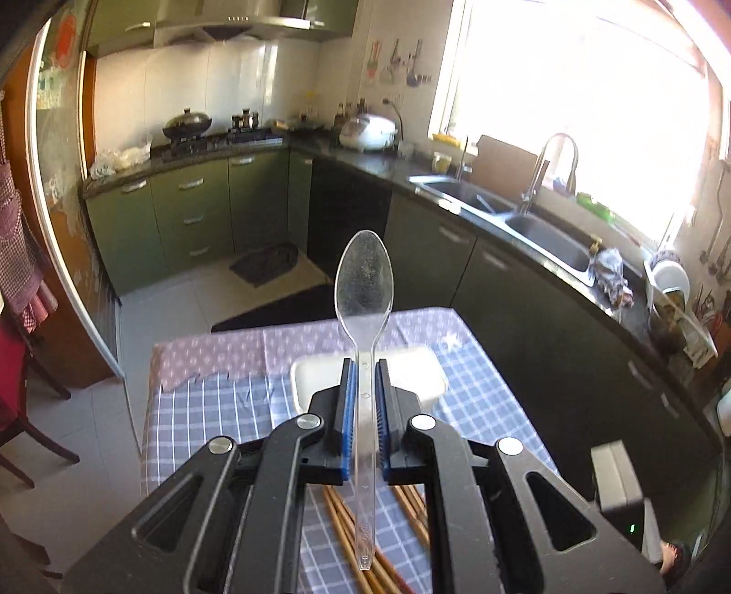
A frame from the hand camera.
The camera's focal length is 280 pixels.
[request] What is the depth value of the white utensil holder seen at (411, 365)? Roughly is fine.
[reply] 11 inches
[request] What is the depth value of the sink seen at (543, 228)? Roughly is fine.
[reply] 38 inches
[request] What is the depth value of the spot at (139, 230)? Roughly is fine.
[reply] 46 inches
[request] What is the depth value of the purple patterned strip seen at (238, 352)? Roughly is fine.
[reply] 17 inches
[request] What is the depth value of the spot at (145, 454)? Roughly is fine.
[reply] 10 inches
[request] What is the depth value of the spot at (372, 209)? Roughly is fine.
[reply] 46 inches
